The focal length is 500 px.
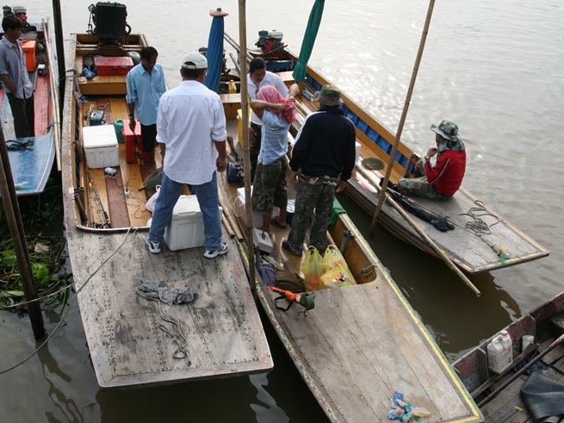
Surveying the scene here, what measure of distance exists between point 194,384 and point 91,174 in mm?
3486

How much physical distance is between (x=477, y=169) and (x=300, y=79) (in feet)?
13.0

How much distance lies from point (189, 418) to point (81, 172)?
3654 millimetres

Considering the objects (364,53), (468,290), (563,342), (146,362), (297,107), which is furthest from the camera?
(364,53)

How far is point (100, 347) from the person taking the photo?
163 inches

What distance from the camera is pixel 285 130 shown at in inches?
224

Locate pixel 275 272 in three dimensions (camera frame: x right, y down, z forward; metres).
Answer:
(-0.08, 0.68, 5.54)

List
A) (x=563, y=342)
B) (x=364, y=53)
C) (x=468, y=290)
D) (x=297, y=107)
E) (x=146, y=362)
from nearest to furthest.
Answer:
(x=146, y=362) < (x=563, y=342) < (x=468, y=290) < (x=297, y=107) < (x=364, y=53)

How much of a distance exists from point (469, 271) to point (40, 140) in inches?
251

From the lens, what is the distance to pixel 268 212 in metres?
6.21

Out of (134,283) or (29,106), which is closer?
(134,283)

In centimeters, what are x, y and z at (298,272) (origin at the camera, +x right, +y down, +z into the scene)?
(19, 73, 596)

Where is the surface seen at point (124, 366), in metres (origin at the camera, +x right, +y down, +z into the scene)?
(-1.28, 1.26, 4.03)

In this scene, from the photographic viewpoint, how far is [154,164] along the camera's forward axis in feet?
24.5

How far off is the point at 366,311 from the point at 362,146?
505cm

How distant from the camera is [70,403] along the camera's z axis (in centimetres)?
496

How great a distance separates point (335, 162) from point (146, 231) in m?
2.17

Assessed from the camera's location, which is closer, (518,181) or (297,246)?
(297,246)

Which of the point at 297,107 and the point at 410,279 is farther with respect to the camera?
the point at 297,107

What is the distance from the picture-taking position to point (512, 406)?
4979 millimetres

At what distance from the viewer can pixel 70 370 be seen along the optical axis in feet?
17.3

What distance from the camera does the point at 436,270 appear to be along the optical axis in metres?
7.38

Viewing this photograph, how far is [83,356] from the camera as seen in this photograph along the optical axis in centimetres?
543
